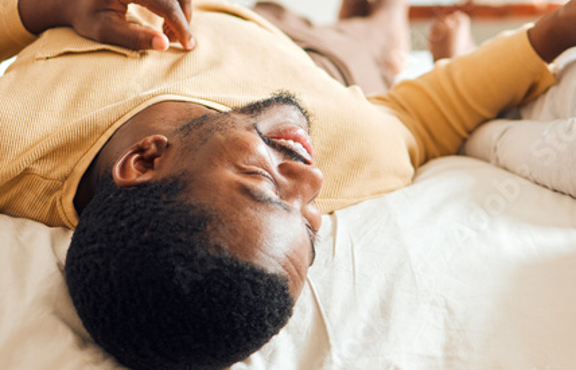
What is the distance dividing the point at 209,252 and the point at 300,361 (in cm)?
12

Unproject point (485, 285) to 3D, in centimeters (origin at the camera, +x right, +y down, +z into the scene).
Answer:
(18, 9, 77)

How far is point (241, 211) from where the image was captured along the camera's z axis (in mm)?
747

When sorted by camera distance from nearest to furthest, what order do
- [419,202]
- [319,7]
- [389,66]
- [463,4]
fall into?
1. [419,202]
2. [389,66]
3. [319,7]
4. [463,4]

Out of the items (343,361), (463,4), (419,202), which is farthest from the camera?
(463,4)

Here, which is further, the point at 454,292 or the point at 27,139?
the point at 27,139

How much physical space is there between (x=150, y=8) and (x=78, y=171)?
0.24 meters

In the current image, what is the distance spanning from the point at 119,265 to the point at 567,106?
62cm

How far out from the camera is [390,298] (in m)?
0.76

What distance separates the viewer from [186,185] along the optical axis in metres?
0.77

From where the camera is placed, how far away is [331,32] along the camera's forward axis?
1.70 m

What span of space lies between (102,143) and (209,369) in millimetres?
310

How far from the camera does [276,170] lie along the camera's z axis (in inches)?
31.8

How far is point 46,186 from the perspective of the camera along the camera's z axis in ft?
3.07

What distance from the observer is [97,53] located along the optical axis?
3.46ft

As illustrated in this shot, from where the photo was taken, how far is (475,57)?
1226mm

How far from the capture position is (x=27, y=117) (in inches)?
37.4

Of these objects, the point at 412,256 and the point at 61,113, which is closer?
the point at 412,256

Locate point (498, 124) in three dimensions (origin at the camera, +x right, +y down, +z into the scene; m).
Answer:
(0.29, -0.08, 1.17)

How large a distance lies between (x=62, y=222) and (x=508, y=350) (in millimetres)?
474

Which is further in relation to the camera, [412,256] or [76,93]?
[76,93]

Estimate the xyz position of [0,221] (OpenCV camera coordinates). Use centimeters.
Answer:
(-28, 4, 89)

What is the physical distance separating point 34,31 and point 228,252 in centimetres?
57
